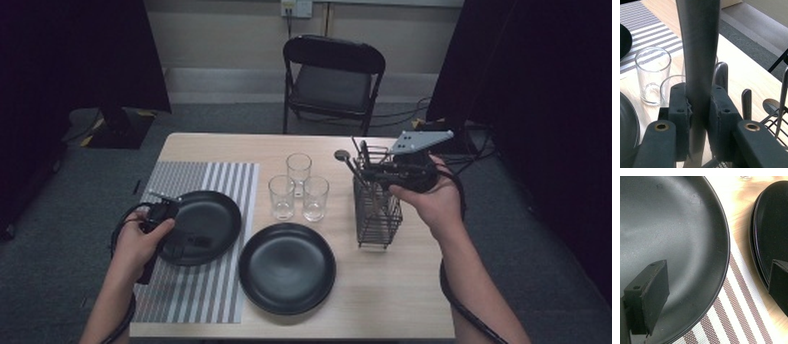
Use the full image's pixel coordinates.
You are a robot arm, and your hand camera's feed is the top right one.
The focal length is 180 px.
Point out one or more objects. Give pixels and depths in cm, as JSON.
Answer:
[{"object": "utensil", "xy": [699, 37], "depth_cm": 6.8}]

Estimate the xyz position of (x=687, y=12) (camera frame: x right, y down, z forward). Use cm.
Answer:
(-0.6, -2.5, 6.2)

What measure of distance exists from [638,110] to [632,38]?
0.204m

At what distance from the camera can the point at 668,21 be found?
22.31 inches

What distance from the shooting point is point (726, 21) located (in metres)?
1.962

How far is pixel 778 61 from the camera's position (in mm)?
1119

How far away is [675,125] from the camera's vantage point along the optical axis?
2.80 inches

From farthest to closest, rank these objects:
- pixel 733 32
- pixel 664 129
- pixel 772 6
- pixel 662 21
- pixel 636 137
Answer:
1. pixel 733 32
2. pixel 772 6
3. pixel 662 21
4. pixel 636 137
5. pixel 664 129

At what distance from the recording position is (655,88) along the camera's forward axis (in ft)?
1.059

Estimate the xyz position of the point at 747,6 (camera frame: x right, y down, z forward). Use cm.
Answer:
(46.2, -83.2, 204.3)

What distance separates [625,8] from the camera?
573mm

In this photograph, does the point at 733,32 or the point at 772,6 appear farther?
the point at 733,32

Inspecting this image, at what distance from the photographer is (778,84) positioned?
19.10 inches

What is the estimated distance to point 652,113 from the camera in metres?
0.354

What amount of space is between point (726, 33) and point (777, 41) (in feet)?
1.528

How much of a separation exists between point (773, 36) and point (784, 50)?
0.619ft

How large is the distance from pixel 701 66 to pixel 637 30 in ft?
1.640

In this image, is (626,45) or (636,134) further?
(626,45)
